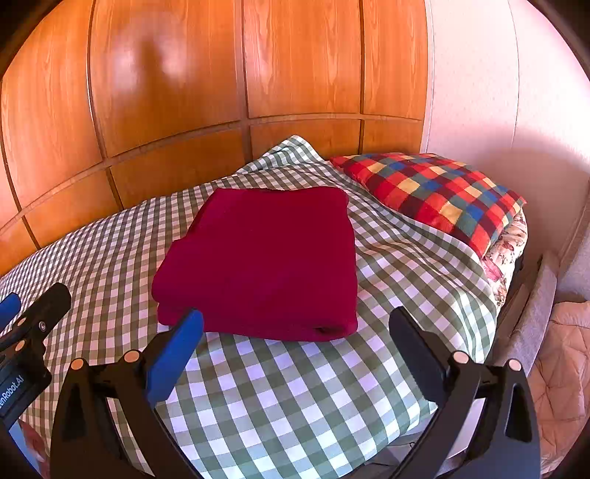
### How far off is point (424, 118) from whoever took this picture?
Approx. 25.3 inches.

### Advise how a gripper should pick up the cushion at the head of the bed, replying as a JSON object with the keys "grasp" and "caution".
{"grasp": "pinch a corner or an edge of the fabric between the fingers", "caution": "lift slowly so the sheet underneath isn't dragged along"}

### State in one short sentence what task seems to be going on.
A robot seems to be folding or handling cloth on a bed.

### Distance of the multicoloured checked pillow at (435, 195) from the lens?
Approx. 13.1 inches.

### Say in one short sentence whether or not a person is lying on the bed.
No, nobody is lying on the bed.

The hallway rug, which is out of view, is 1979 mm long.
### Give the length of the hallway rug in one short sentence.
The hallway rug is 1979 mm long.

